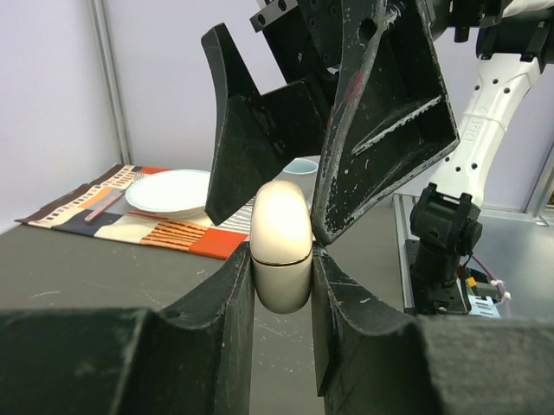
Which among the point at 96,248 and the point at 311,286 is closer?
the point at 311,286

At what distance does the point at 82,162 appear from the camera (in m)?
0.807

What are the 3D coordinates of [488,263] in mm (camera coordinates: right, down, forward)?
(363, 97, 587)

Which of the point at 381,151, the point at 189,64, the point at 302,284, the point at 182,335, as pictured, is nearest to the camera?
the point at 182,335

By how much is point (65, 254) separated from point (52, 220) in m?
0.133

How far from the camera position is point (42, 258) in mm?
550

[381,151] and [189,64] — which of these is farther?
[189,64]

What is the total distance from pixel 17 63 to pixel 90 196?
28.2cm

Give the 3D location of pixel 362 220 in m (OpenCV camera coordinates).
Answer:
(0.168, 0.025, 0.705)

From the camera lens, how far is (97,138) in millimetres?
843

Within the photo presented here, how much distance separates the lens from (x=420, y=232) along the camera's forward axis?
0.477 m

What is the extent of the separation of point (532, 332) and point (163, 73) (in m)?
0.909

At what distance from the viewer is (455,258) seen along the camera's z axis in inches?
19.19

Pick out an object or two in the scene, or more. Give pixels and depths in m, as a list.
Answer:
- closed pale peach charging case (281, 243): 0.117 m

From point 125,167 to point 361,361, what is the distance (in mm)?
958

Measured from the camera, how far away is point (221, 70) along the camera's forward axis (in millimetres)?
209

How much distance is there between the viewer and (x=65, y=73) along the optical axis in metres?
0.725

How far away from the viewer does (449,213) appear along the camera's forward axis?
1.470 feet
